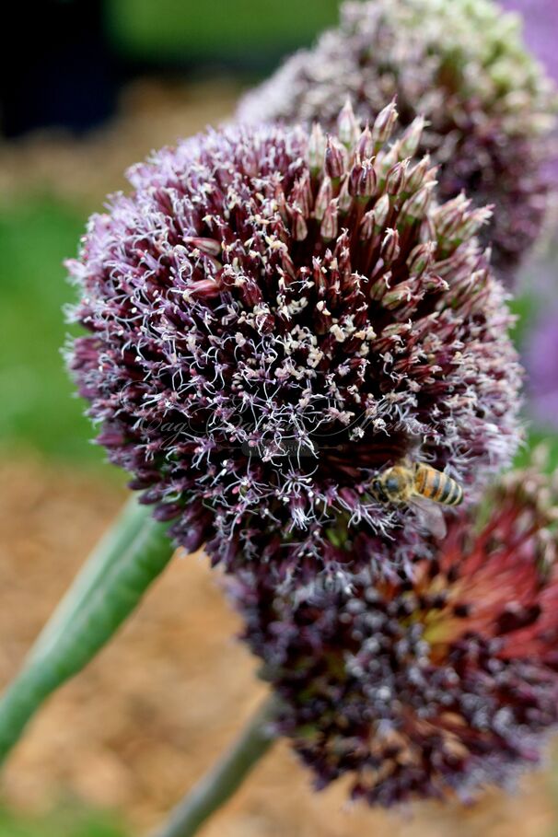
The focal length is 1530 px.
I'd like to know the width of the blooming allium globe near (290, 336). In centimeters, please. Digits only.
6.5
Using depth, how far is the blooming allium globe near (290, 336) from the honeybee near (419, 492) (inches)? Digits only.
1.1
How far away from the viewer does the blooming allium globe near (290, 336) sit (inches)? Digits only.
8.3
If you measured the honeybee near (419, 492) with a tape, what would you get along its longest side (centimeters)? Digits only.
1.2
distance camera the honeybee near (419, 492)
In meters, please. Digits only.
0.216
